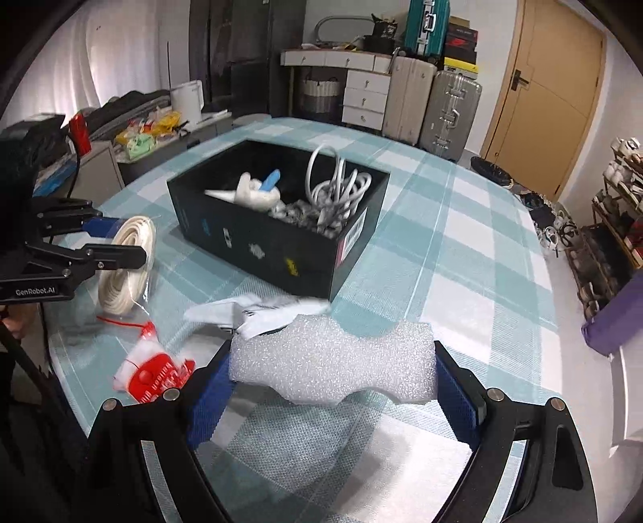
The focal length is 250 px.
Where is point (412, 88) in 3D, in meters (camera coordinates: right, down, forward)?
(0.555, -1.342, 1.289)

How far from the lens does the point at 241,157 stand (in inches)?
9.78

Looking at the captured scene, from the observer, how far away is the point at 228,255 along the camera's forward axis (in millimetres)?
206

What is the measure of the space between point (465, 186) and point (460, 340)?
1.094 feet

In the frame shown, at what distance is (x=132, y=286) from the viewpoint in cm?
14.5

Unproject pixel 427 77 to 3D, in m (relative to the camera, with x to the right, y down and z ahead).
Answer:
(0.644, -1.381, 1.182)

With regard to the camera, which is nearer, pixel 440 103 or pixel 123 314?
pixel 123 314

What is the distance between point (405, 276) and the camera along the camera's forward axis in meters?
0.227

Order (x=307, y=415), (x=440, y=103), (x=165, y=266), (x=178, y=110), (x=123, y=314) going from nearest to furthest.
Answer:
(x=307, y=415), (x=123, y=314), (x=165, y=266), (x=178, y=110), (x=440, y=103)

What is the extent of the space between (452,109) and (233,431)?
1910 millimetres

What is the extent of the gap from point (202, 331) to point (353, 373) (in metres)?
0.133

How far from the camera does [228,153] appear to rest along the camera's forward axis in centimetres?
22.6

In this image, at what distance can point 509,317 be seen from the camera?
20.7 centimetres

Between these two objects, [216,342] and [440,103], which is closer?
[216,342]

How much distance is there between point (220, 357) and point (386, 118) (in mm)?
1977

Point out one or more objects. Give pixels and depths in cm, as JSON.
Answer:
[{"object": "box", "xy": [281, 250], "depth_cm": 16.6}]

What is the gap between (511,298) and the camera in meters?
0.223

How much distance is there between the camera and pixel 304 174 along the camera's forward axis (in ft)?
0.809
